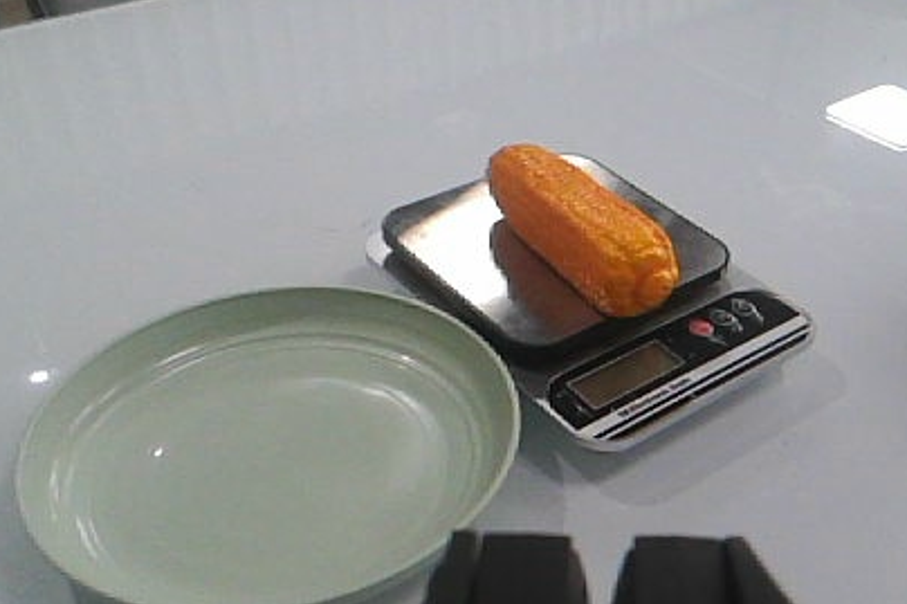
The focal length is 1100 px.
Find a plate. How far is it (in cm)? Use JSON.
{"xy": [272, 452], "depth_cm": 47.3}
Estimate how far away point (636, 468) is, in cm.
48.4
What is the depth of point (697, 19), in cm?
90.2
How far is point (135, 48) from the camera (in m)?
0.813
